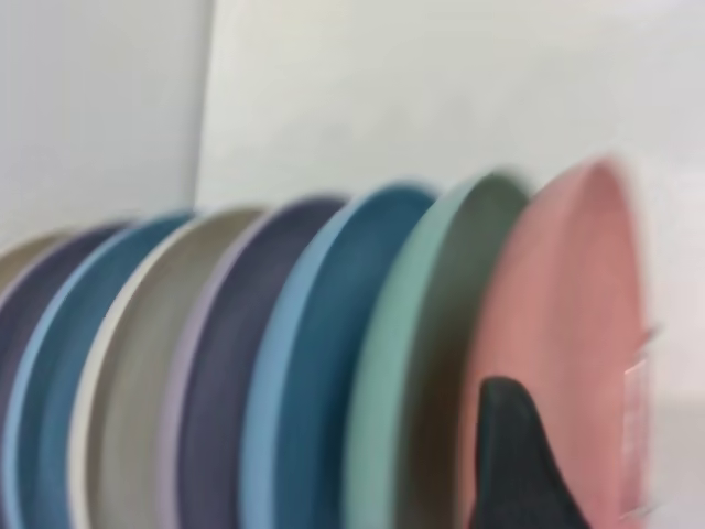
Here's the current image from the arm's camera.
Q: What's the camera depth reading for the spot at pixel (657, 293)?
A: Its depth is about 34.7 cm.
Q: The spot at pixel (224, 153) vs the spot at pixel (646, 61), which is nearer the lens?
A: The spot at pixel (646, 61) sits closer.
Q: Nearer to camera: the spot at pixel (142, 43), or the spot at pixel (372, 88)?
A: The spot at pixel (372, 88).
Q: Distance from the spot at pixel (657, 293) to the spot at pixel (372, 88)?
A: 21.8 cm
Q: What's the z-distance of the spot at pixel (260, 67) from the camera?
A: Depth: 50.0 cm.
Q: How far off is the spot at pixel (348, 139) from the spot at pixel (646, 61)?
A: Straight line: 18.7 cm.
